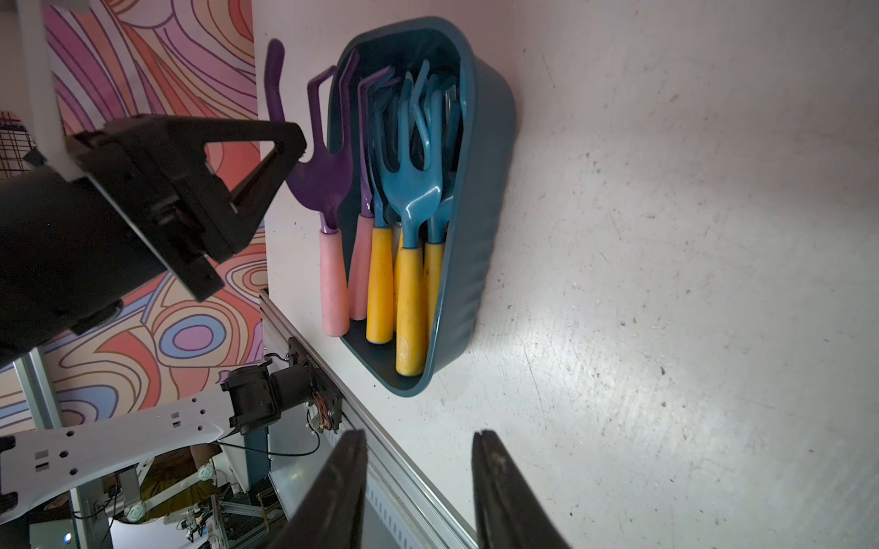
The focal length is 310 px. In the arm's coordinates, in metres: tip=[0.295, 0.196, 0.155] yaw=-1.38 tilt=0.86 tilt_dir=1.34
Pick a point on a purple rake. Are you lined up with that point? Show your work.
Purple rake: at (328, 190)
Going straight down, the gripper lands at: (596, 336)
Error right in the picture ≈ -0.172 m
Error up in the picture ≈ 0.087 m
Picture right, in the arm's axes = (cos(yaw), sin(yaw)) = (cos(-1.38), sin(-1.38)) = (0.190, -0.982)
Picture up, in the arm's axes = (-sin(yaw), cos(yaw)) = (0.982, 0.190)
Move = error right * picture right + error up * picture up = -0.172 * (0.190, -0.982) + 0.087 * (0.982, 0.190) = (0.053, 0.185) m
Goal = tip + move = (0.295, 0.196) + (0.053, 0.185) = (0.348, 0.381) m
Distance to move = sqrt(0.053^2 + 0.185^2) = 0.192 m
Lined up (within 0.02 m)? 0.192 >= 0.02, so no
